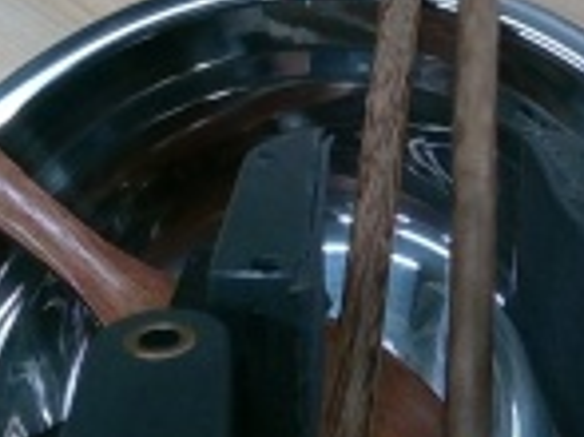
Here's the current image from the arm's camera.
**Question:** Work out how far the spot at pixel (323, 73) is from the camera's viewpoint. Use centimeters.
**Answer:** 15.8

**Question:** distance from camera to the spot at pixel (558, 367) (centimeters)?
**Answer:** 8.4

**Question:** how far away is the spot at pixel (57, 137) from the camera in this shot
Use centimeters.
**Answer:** 15.0

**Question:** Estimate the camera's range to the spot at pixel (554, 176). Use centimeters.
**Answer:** 8.8

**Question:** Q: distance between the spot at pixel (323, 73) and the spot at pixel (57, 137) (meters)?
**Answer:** 0.048

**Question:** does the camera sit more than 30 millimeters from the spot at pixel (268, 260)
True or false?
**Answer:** true

